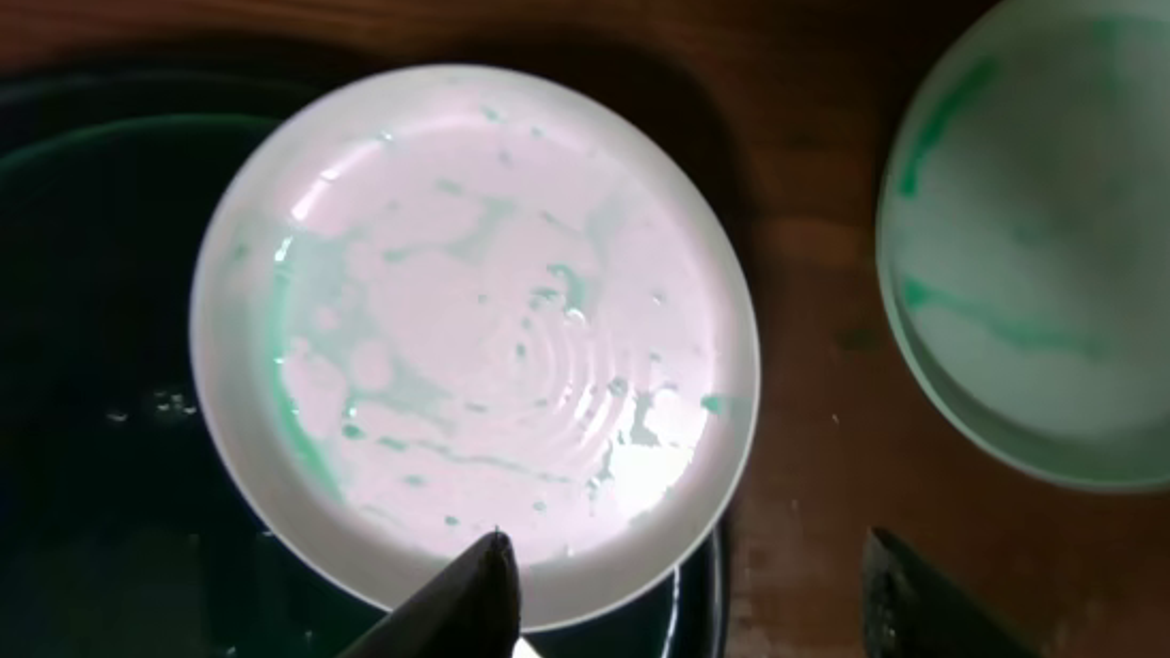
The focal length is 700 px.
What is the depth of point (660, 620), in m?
0.261
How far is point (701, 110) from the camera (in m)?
0.254
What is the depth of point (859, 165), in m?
0.259
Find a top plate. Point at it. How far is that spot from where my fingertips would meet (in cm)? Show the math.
Where the fingertips would meet: pixel (675, 589), depth ≈ 9.5 cm
Top plate: pixel (477, 347), depth ≈ 23.6 cm
Forward = object depth - fingertip depth = 23.6 - 9.5 = 14.1 cm
Right of the fingertips ≈ -6.8 cm
Down from the fingertips ≈ -3.1 cm
Distance = √(forward² + right² + down²) = √(14.1² + (-6.8)² + (-3.1)²) = 16.0 cm
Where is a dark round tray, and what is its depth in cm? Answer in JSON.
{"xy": [167, 616], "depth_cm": 25.2}
